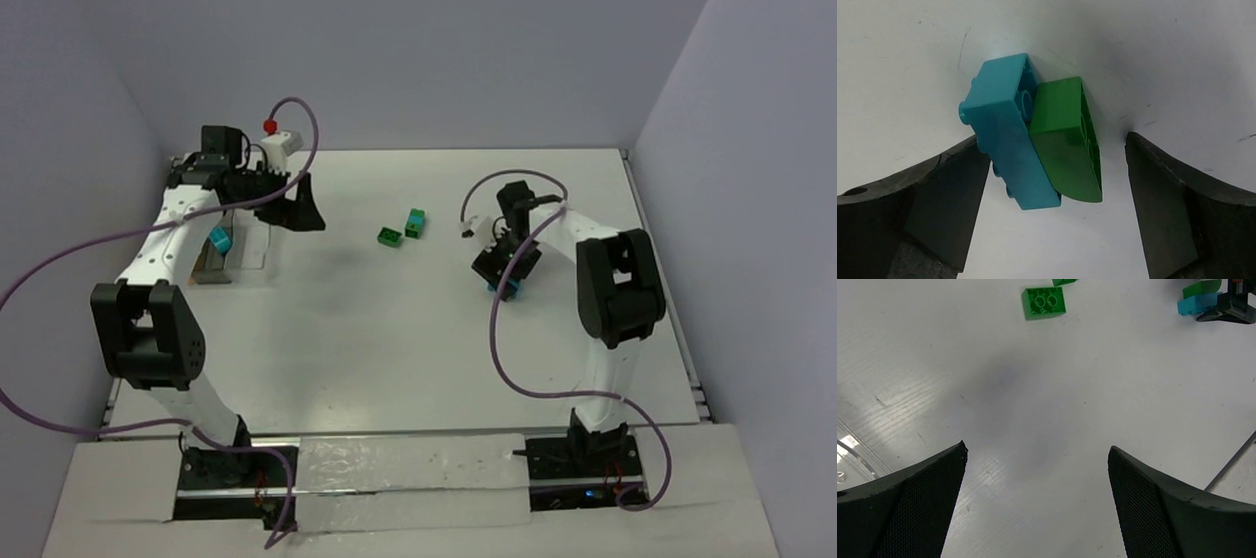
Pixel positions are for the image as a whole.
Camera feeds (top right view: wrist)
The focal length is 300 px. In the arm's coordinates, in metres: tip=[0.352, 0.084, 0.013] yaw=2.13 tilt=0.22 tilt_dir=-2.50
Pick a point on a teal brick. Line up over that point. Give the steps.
Teal brick: at (1009, 133)
Where the gripper would land: (1056, 138)
Gap right in the picture: about -0.014 m
Gap up in the picture: about 0.030 m
Picture right, in the arm's axes = (cos(yaw), sin(yaw)) = (cos(2.13), sin(2.13)) = (-0.531, 0.848)
Picture up, in the arm's axes = (-sin(yaw), cos(yaw)) = (-0.848, -0.531)
Move = gap right * picture right + gap up * picture up = -0.014 * (-0.531, 0.848) + 0.030 * (-0.848, -0.531) = (-0.018, -0.028) m
New position = tip + move = (0.352, 0.084) + (-0.018, -0.028) = (0.334, 0.056) m
Distance to move = sqrt((-0.018)^2 + (-0.028)^2) = 0.033 m
Lined up already (within 0.02 m)? 0.033 >= 0.02, so no
